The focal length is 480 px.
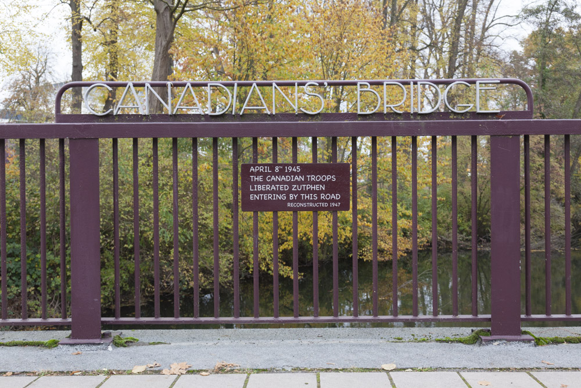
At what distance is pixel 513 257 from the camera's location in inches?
165

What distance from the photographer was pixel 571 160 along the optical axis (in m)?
19.8

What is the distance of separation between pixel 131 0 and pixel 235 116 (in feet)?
50.7

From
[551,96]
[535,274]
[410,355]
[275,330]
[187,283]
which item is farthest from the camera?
[551,96]

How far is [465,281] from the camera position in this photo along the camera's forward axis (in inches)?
613

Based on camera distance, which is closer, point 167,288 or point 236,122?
point 236,122

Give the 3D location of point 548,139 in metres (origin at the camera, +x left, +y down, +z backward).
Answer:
(-2.37, -0.50, -4.41)

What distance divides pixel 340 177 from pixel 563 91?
746 inches

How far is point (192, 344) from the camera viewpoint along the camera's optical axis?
432 centimetres

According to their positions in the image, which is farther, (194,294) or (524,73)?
(524,73)

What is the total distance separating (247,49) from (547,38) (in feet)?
45.2

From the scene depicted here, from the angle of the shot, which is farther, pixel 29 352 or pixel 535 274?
pixel 535 274

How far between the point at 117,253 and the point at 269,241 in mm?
9588

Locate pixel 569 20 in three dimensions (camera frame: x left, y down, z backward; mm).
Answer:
(-11604, -7221, -19938)

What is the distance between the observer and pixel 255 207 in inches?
172

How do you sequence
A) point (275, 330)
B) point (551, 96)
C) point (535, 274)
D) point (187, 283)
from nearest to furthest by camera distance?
1. point (275, 330)
2. point (187, 283)
3. point (535, 274)
4. point (551, 96)

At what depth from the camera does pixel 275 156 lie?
4383mm

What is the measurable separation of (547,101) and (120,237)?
1685 cm

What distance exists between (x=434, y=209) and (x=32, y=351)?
375 cm

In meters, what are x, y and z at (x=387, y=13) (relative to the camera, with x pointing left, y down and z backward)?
(-3.99, -7.43, -19.80)

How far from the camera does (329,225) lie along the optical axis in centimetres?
1376

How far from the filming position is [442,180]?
40.9ft

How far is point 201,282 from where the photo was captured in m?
12.0
